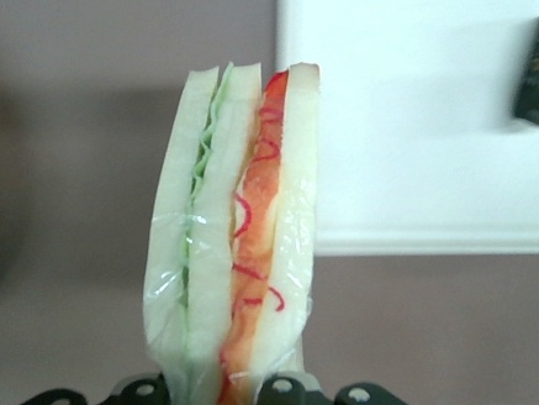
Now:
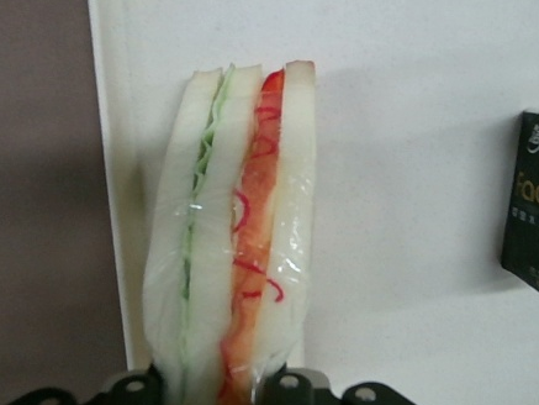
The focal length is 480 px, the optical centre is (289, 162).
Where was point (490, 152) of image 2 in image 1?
[516, 40]
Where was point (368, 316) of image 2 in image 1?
[424, 138]
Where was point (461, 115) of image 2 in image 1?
[501, 13]
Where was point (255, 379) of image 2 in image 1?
moved
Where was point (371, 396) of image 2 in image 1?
on the gripper
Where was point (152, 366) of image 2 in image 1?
on the gripper
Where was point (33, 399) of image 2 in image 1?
on the gripper
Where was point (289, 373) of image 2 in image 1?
on the gripper
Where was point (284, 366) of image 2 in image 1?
on the gripper
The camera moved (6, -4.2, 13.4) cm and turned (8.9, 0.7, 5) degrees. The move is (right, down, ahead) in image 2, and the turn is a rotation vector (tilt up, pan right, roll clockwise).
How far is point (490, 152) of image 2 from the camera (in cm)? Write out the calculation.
Match in image 1: (516, 40)
Lens distortion: small
With the camera's turn undone = (516, 40) rotated by (-8.9, -0.7, -5) degrees = (494, 99)
Shift in y = 99 − 152 = -53 px
Pixels from centre = 99 − 162 = -63 px
Depth = (focal length × move down − pixels from centre × move ahead) ÷ shift = (480 × (-4.2) − (-63) × 13.4) ÷ (-53) = (-2016 − (-844.2)) ÷ (-53) = -1171.8 ÷ (-53) = 22.1 cm
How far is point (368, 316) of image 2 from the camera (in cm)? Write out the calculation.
Match in image 1: (424, 138)
Lens distortion: small
With the camera's turn undone = (424, 138) rotated by (-8.9, -0.7, -5) degrees = (419, 201)
Shift in y = 201 − 316 = -115 px
Pixels from centre = 201 − 162 = 39 px
Depth = (focal length × move down − pixels from centre × move ahead) ÷ shift = (480 × (-4.2) − 39 × 13.4) ÷ (-115) = (-2016 − 522.6) ÷ (-115) = -2538.6 ÷ (-115) = 22.1 cm
